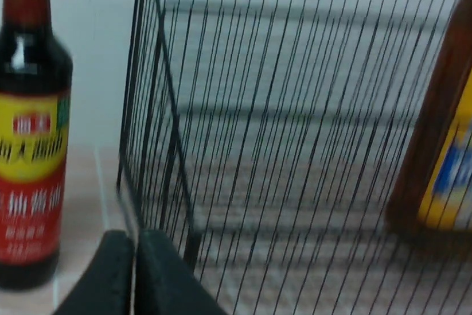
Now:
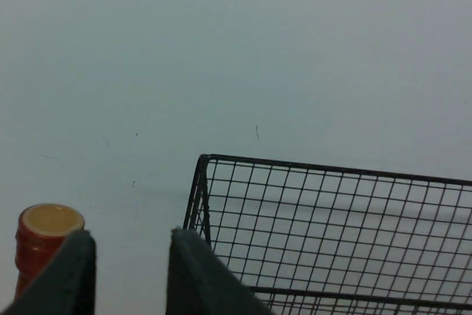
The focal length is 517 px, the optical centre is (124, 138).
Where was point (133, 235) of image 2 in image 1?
[96, 56]
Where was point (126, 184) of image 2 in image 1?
[88, 6]
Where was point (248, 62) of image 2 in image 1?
out of view
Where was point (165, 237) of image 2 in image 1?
[123, 57]
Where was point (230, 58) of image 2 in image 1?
out of view
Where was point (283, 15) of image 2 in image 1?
out of view
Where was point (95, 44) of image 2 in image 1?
out of view
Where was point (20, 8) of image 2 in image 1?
out of view
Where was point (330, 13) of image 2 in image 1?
out of view
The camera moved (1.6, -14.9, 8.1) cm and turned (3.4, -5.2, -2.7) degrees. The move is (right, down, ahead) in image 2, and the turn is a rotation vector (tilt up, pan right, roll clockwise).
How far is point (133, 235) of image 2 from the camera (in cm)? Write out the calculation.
Match in image 1: (96, 56)
Lens distortion: small
With the camera's turn undone = (96, 56) rotated by (-3.4, 5.2, 2.7) degrees = (146, 87)
Shift in y = 87 - 235 = -148 px
Pixels from centre = 87 - 138 = -51 px
Depth = (focal length × move down - pixels from centre × move ahead) / shift = (517 × (-14.9) - (-51) × 8.1) / (-148) = (-7703.3 - (-413.1)) / (-148) = -7290.2 / (-148) = 49.3 cm
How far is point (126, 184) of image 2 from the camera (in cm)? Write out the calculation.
Match in image 1: (88, 6)
Lens distortion: small
With the camera's turn undone = (88, 6) rotated by (-3.4, 5.2, 2.7) degrees = (141, 38)
Shift in y = 38 - 184 = -146 px
Pixels from centre = 38 - 138 = -100 px
Depth = (focal length × move down - pixels from centre × move ahead) / shift = (517 × (-14.9) - (-100) × 8.1) / (-146) = (-7703.3 - (-810)) / (-146) = -6893.3 / (-146) = 47.2 cm
